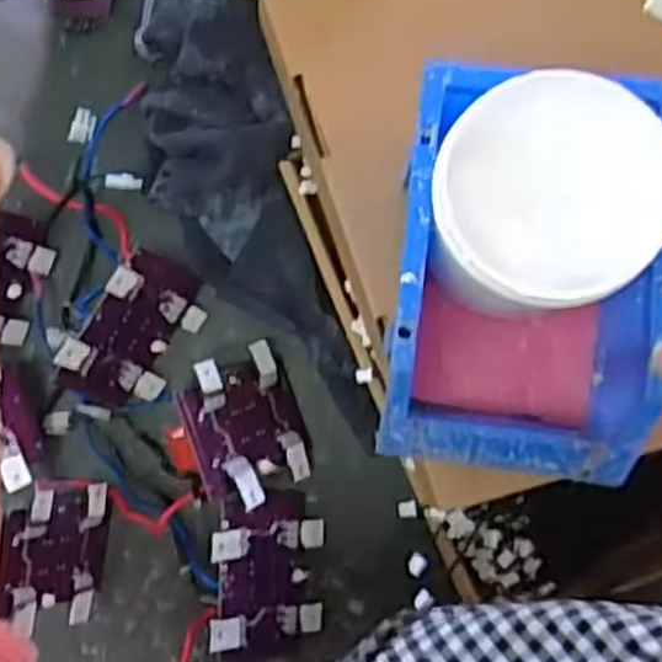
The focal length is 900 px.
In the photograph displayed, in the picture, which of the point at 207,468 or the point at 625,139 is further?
the point at 207,468

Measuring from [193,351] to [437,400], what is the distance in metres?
0.183

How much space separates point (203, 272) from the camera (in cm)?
58.1

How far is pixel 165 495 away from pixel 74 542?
6.5 cm

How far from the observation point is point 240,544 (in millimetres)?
536

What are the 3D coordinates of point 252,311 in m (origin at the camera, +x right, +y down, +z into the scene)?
(-0.051, -0.012, 0.573)

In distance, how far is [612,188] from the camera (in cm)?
38.9

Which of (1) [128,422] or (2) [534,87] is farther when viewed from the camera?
(1) [128,422]

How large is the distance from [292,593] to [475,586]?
11.2cm

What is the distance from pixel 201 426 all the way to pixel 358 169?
0.170 m

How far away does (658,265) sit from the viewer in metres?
0.408

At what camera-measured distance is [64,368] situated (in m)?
0.531

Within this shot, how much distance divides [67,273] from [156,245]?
6.4cm

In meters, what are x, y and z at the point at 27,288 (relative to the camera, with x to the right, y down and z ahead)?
(-0.201, -0.028, 0.572)

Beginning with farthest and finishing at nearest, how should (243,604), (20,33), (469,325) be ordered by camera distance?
(243,604)
(469,325)
(20,33)

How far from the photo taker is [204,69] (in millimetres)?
537

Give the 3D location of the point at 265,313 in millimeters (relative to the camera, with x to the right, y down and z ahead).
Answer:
(-43, -12, 571)

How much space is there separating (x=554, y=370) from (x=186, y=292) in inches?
9.31

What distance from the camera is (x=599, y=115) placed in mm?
384

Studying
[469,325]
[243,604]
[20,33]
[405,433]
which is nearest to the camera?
[20,33]

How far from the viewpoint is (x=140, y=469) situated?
57.9cm

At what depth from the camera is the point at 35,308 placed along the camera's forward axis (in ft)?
1.884

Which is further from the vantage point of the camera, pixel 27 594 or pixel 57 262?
pixel 57 262
